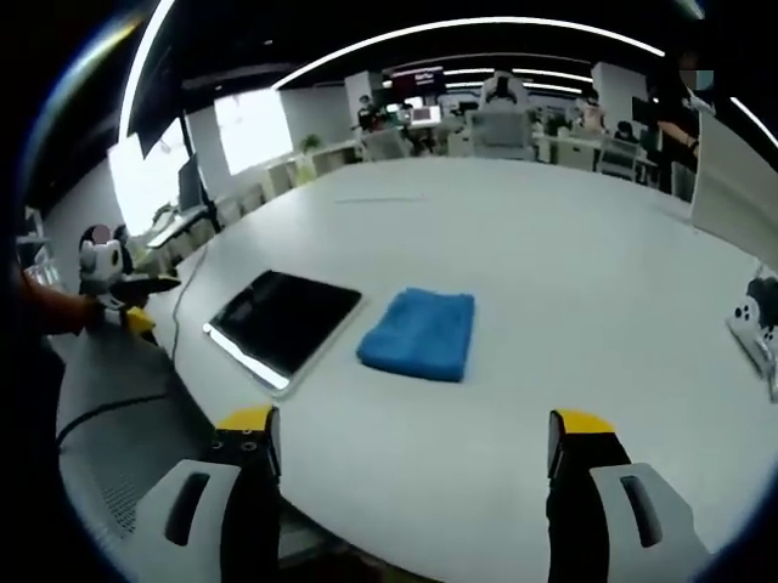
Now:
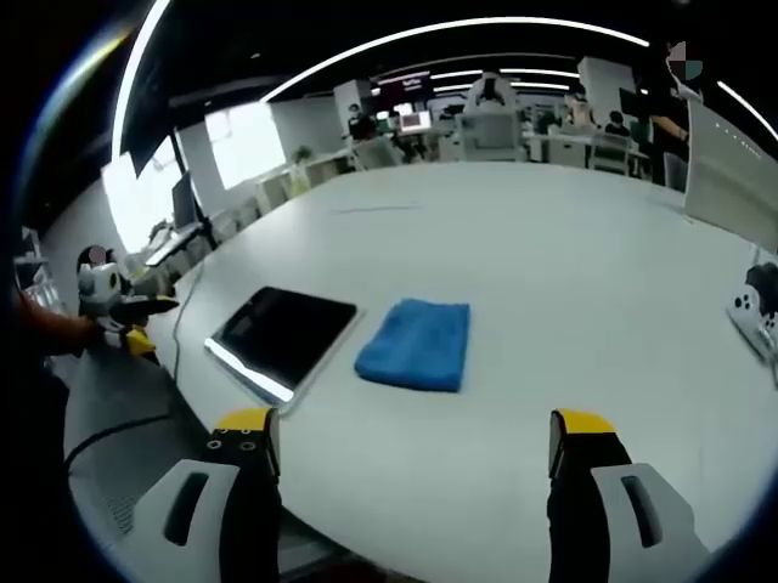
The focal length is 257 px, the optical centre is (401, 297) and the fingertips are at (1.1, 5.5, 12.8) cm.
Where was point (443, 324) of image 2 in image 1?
[447, 315]
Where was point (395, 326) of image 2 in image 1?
[400, 314]
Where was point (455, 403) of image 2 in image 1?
[457, 395]
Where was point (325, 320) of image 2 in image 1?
[328, 306]
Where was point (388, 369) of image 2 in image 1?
[391, 357]
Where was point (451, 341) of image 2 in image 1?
[455, 332]
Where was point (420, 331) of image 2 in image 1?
[424, 321]
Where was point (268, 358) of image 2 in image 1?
[266, 344]
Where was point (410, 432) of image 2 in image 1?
[411, 421]
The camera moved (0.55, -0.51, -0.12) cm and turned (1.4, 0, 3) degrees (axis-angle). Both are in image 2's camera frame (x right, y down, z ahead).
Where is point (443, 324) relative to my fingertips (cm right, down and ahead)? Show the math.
Same point in image 1: (447, 315)
Lens distortion: small
Without the rotation = (447, 315) rotated by (-1.4, 0, -3) degrees = (448, 319)
Shift in x = 448 - 443 = 5 px, too small to triangulate
Depth: about 24.7 cm
Right of the camera = (x - centre x) * depth / focal length = (443 - 401) * 24.7 / 257 = 4.0 cm
Down from the camera = (y - centre y) * depth / focal length = (324 - 297) * 24.7 / 257 = 2.6 cm
Offset = (right, down, depth) - fingertips = (4.0, 2.6, 24.7) - (1.1, 5.5, 12.8) = (2.9, -2.9, 11.9) cm
Between the fingers? no
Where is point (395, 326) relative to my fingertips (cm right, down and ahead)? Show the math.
Same point in image 1: (400, 314)
Lens distortion: small
Without the rotation = (400, 314) rotated by (-1.4, 0, -3) degrees = (401, 320)
Shift in x = 401 - 395 = 6 px, too small to triangulate
Depth: about 26.0 cm
Right of the camera = (x - centre x) * depth / focal length = (395 - 401) * 26.0 / 257 = -0.6 cm
Down from the camera = (y - centre y) * depth / focal length = (326 - 297) * 26.0 / 257 = 2.9 cm
Offset = (right, down, depth) - fingertips = (-0.6, 2.9, 26.0) - (1.1, 5.5, 12.8) = (-1.7, -2.6, 13.2) cm
Between the fingers? no
